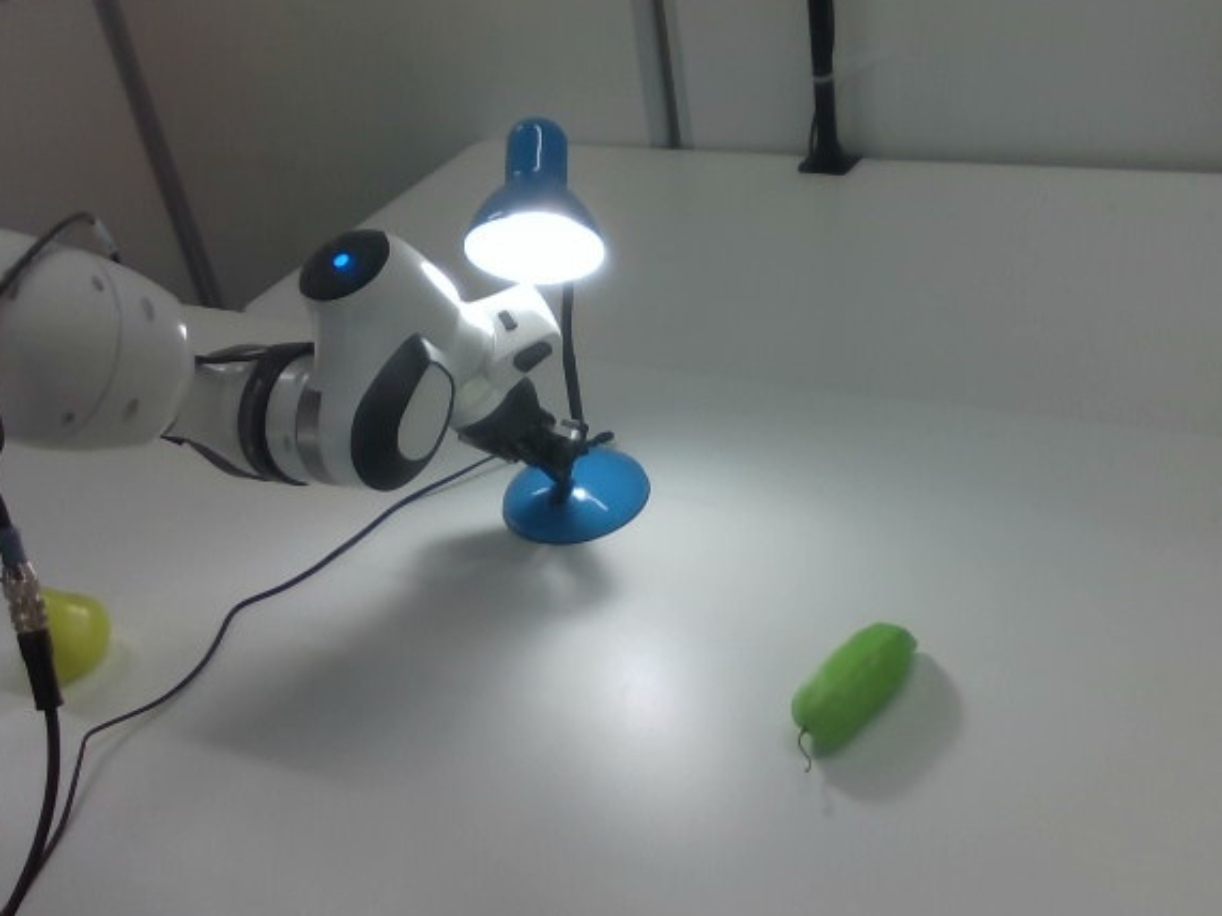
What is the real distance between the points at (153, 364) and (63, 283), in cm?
6.1
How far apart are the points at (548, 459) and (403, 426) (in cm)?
26.3
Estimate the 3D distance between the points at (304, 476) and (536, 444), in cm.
23.9
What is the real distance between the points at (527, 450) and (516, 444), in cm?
1.3
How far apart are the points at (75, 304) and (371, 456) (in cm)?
26.1
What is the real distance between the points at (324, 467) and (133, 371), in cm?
23.0
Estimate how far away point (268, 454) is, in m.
0.92
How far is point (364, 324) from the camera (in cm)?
88.6
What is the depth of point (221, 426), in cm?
91.5
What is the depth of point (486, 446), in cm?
106.9
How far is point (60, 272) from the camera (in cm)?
65.9
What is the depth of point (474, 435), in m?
1.05
